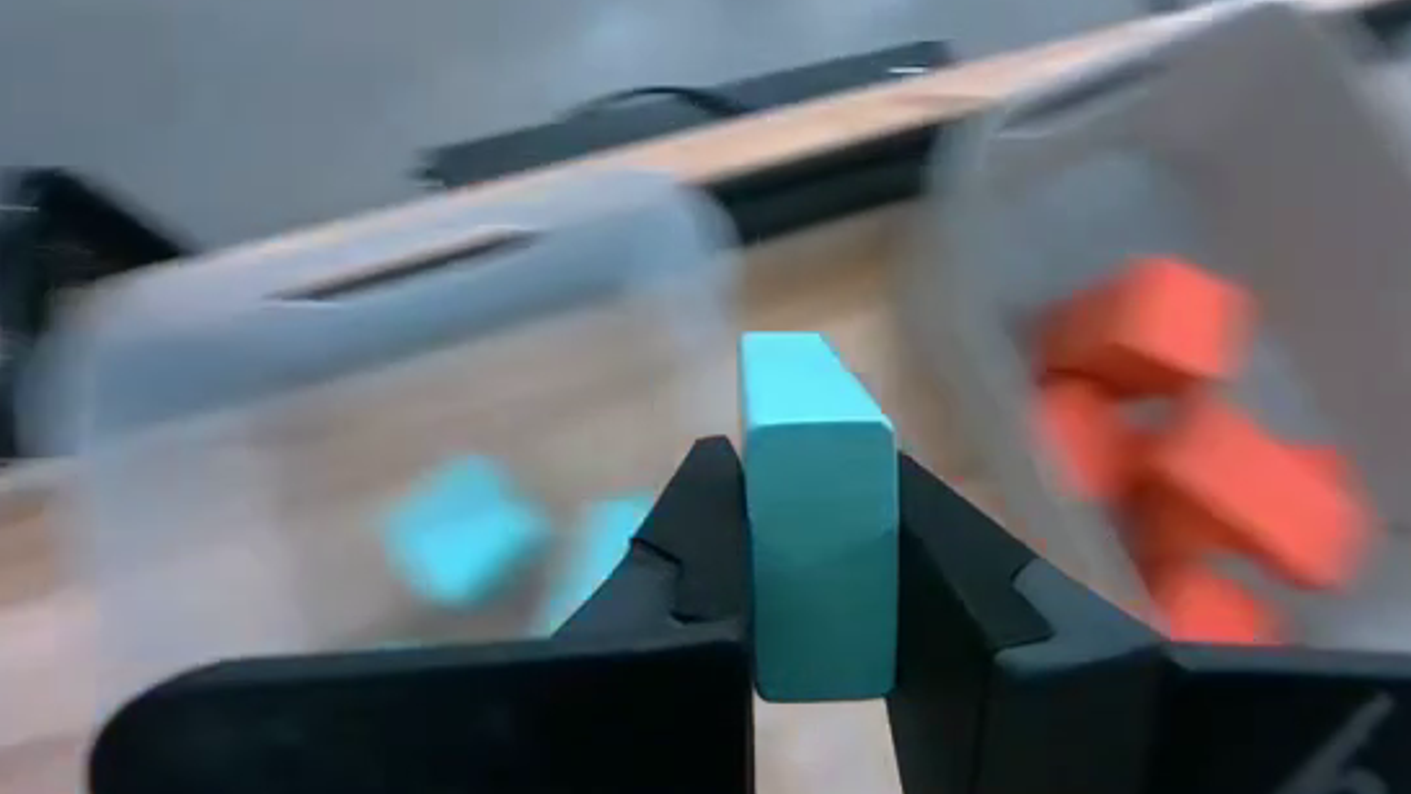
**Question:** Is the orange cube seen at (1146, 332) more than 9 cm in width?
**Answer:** no

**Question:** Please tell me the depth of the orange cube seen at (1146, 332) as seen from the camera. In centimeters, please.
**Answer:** Maybe 22.8 cm.

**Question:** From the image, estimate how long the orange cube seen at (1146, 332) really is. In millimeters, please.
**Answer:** 61 mm, roughly.

